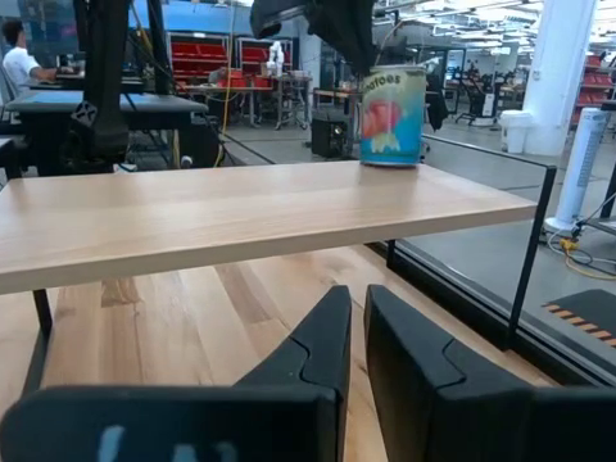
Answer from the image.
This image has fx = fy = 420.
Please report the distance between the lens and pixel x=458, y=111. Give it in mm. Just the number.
3766
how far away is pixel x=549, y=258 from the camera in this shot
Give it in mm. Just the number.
2689
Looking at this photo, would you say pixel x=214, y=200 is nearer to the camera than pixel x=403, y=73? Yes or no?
yes
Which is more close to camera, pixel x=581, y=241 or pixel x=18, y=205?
pixel x=18, y=205
